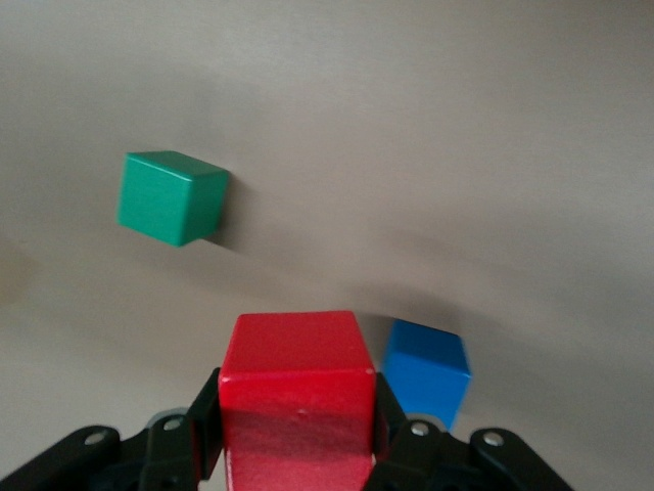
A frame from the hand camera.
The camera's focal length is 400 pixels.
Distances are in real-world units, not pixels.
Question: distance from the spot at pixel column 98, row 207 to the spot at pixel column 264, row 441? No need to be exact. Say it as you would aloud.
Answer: Twenty-seven centimetres

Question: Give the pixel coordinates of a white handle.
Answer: White handle not visible

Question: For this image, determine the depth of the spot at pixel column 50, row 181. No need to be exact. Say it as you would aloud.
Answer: Thirty-two centimetres

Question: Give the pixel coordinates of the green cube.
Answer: column 172, row 196

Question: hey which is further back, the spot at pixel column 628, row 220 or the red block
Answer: The spot at pixel column 628, row 220

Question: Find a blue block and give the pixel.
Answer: column 427, row 369

